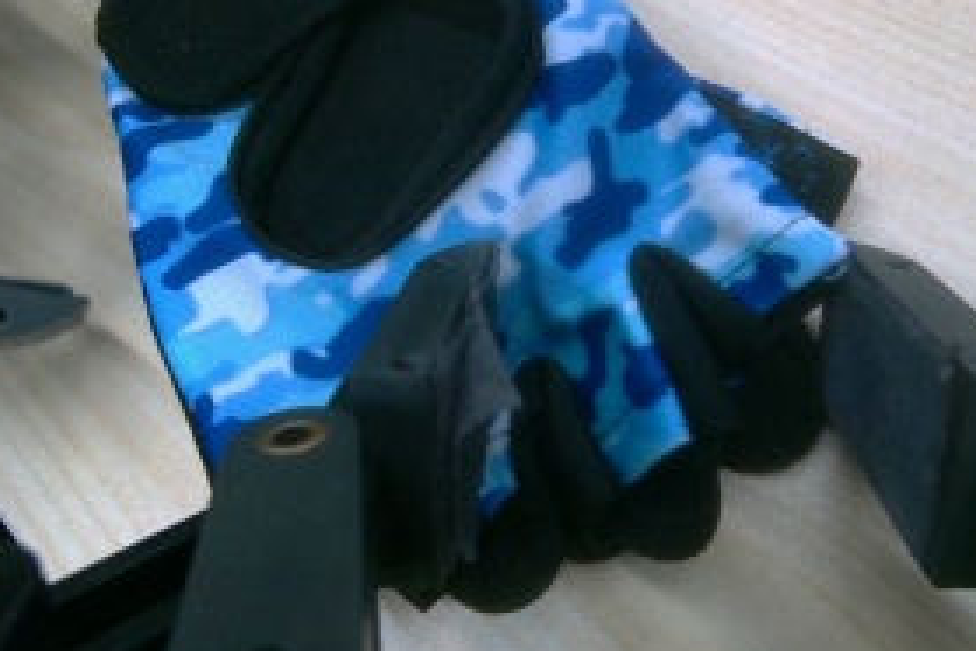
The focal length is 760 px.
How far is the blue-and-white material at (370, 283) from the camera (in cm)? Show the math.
Physical size ≈ 7.7 cm
Edge pixels: (206, 450), (631, 19)
Size in pixels = sqrt((631 - 206)^2 + (450 - 19)^2) = 605 px
Depth = focal length * physical size / size in pixels = 760 * 7.7 / 605 = 9.7 cm
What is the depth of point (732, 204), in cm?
10.1
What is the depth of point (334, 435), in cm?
6.2
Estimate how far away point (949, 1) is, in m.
0.128
